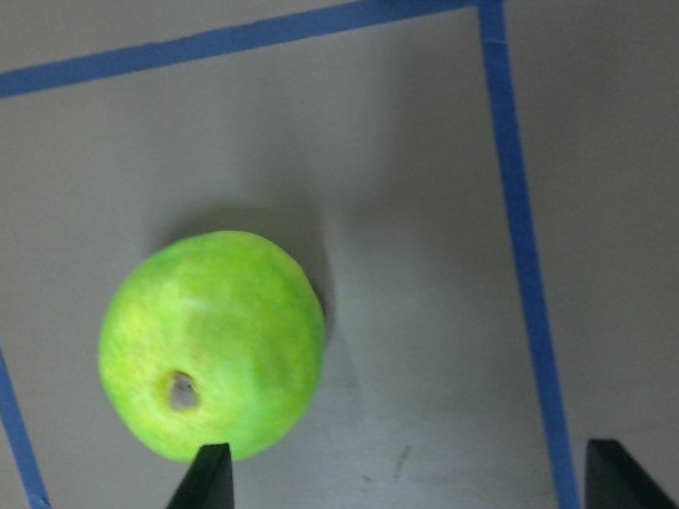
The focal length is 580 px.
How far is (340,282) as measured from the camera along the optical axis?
241 mm

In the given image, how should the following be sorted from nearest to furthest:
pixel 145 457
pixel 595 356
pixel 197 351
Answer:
pixel 197 351 → pixel 595 356 → pixel 145 457

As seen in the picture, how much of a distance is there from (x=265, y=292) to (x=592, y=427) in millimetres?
155

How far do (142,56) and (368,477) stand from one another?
200mm

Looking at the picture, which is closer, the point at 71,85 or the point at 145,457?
the point at 71,85

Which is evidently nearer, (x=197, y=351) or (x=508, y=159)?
(x=197, y=351)

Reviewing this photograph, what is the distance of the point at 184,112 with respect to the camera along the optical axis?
23.3 cm

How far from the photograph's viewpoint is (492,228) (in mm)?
233

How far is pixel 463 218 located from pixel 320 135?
0.219ft

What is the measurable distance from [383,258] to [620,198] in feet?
0.32

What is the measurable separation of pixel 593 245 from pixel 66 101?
22.0cm

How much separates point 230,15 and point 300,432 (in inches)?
6.90

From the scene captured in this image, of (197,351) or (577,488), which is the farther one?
(577,488)

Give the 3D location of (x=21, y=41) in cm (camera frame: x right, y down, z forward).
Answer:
(-12.6, -8.4, 23.2)

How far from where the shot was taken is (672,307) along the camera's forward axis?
23.4 centimetres

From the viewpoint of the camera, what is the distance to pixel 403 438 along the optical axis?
253 mm

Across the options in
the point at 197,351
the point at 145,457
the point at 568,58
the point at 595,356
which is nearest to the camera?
the point at 197,351

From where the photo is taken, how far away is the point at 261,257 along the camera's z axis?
8.22 inches

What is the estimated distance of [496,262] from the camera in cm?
23.5

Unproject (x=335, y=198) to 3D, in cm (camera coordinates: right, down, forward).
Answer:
(-0.2, -2.3, 23.5)

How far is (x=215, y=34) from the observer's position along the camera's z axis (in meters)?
0.23

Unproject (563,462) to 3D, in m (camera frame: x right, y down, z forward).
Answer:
(0.097, 0.090, 0.250)

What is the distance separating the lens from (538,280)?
23.5 cm
